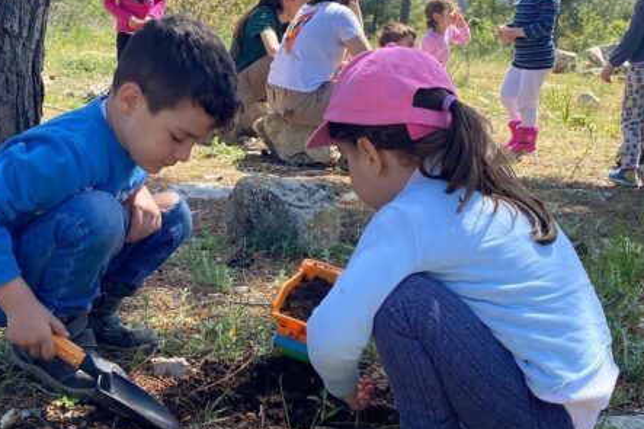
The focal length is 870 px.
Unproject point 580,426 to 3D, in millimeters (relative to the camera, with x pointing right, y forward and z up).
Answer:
(533, 1836, -438)

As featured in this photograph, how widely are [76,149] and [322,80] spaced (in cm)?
384

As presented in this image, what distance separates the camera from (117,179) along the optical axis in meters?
2.14

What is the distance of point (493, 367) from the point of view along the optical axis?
5.74 ft

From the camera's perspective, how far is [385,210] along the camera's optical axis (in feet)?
5.70

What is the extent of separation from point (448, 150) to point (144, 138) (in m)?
0.73

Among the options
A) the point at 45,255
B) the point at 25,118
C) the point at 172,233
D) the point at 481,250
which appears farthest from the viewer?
the point at 25,118

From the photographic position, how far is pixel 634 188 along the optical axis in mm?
5618

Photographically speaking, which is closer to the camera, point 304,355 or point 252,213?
point 304,355

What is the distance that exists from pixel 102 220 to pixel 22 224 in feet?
0.66

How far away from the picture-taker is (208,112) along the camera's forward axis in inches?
80.2

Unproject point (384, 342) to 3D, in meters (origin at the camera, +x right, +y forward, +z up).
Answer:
(0.13, 1.78, -0.26)

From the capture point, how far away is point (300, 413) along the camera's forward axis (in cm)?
222

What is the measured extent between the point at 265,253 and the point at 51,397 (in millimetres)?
1467

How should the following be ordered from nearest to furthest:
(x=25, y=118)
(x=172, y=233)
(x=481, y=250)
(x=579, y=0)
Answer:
(x=481, y=250) → (x=172, y=233) → (x=25, y=118) → (x=579, y=0)

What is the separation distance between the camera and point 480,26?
17834 mm

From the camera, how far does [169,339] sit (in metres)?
2.62

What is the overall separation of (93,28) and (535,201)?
16074mm

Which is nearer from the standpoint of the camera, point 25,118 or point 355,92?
point 355,92

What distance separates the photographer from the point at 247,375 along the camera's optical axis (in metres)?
2.40

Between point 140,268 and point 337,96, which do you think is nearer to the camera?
point 337,96

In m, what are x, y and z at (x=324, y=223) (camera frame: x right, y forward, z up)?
(0.01, 3.60, -0.04)

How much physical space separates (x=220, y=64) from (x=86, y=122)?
14.0 inches
